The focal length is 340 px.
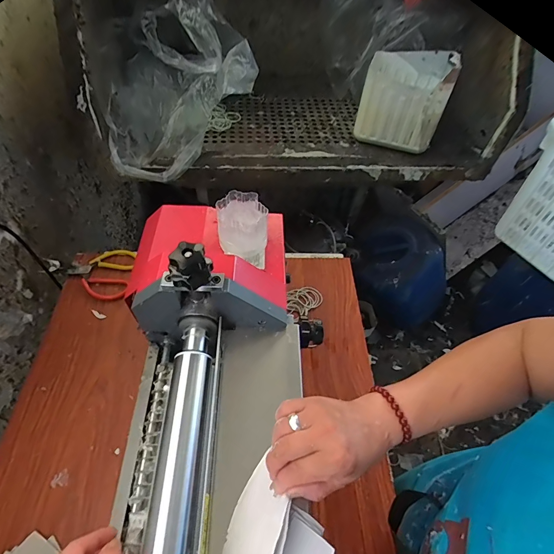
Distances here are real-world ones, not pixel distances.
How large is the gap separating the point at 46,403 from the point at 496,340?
0.669m

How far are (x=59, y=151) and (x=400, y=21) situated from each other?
931mm

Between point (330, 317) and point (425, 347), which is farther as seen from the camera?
point (425, 347)

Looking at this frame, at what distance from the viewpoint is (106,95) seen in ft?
2.477

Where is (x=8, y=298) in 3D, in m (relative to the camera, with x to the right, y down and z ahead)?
(-0.556, 0.044, 0.710)

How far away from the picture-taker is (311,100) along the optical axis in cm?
105.8

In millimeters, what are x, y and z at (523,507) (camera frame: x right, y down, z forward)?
(158, 148, 221)

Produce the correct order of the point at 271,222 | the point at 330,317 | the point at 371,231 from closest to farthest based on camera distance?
the point at 271,222 → the point at 330,317 → the point at 371,231

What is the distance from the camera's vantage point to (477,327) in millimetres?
1487

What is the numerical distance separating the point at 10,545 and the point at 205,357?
15.18 inches

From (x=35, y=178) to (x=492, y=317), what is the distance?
1.639 meters

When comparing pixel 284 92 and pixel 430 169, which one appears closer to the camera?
pixel 430 169

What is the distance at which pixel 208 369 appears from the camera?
1.298 ft

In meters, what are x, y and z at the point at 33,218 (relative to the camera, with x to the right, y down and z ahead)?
(-0.558, -0.134, 0.786)

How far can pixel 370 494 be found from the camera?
51.9 centimetres

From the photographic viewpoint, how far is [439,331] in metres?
1.530

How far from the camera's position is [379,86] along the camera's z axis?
775mm

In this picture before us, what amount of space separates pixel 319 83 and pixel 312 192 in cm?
47.1

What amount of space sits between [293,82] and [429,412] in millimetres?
1064

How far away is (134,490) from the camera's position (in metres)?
0.379

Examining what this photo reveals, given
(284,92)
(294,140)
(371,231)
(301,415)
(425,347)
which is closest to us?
(301,415)

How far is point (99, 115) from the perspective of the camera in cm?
73.1
